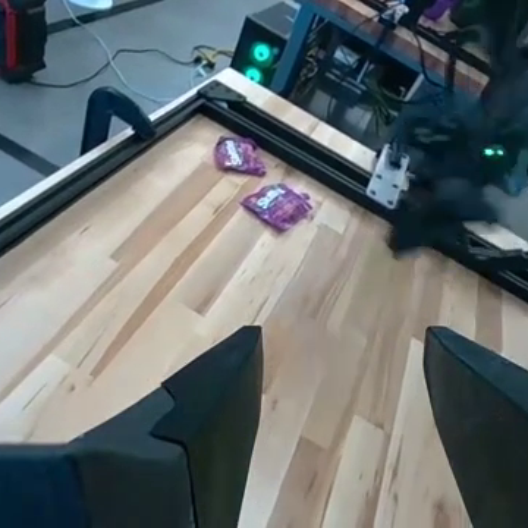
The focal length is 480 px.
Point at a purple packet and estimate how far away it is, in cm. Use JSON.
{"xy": [236, 148], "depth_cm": 68.9}
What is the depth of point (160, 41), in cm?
272.2
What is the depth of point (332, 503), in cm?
40.6
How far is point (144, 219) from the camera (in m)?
0.534
